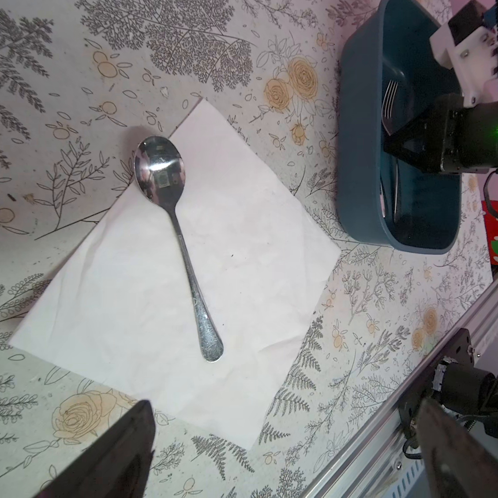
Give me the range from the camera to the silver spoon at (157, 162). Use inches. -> 7.9 inches.
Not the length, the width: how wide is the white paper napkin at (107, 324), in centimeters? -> 19.3 centimeters.
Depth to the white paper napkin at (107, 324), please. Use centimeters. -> 19.3 centimeters.
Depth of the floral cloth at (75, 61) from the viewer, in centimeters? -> 19.0 centimeters.
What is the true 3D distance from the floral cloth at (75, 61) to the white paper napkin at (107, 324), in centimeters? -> 16.0 centimeters.
